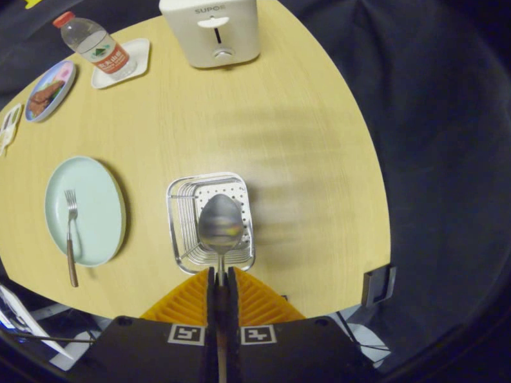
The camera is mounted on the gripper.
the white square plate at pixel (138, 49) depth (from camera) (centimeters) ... 33
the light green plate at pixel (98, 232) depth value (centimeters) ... 29
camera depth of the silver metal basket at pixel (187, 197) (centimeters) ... 29
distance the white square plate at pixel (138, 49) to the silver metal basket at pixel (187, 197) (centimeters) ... 38
